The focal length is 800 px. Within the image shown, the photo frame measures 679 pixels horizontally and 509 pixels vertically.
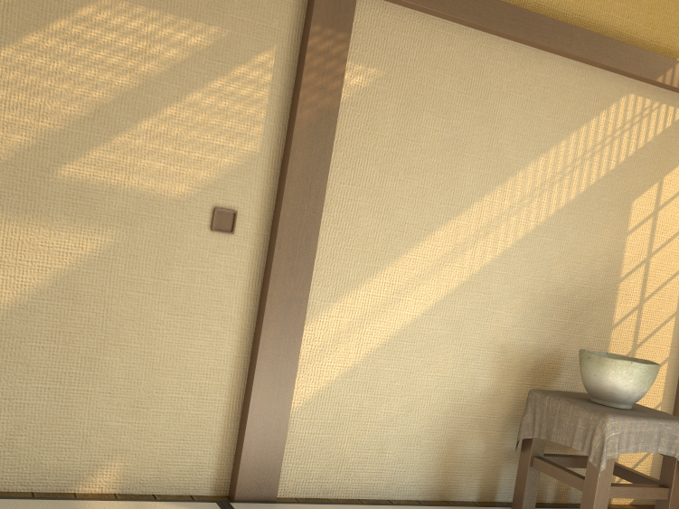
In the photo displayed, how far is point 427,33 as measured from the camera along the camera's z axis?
3651 mm

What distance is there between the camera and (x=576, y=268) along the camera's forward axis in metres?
4.11

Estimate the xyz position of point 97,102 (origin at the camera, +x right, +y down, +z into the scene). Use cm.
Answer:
(-93, -58, 307)

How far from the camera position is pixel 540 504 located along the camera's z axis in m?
4.09

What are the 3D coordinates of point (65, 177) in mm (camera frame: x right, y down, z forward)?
(-1044, -293, 3039)

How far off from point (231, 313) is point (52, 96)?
111 cm

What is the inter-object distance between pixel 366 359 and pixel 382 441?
40 centimetres

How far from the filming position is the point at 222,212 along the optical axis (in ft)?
10.9

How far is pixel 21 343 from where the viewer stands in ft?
9.89

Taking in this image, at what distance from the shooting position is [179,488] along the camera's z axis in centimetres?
331

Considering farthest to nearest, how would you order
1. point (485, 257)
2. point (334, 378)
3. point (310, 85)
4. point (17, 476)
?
point (485, 257)
point (334, 378)
point (310, 85)
point (17, 476)

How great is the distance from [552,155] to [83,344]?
2.39 metres

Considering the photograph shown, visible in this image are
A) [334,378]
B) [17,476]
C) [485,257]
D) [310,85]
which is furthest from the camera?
[485,257]

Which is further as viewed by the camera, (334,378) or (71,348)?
(334,378)

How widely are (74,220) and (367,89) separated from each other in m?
1.38

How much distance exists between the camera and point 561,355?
162 inches

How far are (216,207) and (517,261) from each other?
1.55m

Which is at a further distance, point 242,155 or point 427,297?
point 427,297

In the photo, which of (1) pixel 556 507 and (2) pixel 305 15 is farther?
(1) pixel 556 507

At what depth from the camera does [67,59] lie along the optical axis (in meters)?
3.01

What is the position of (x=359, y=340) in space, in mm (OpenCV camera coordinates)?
(89, 387, 3611)

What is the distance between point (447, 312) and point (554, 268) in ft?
2.16

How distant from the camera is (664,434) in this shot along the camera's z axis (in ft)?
11.6
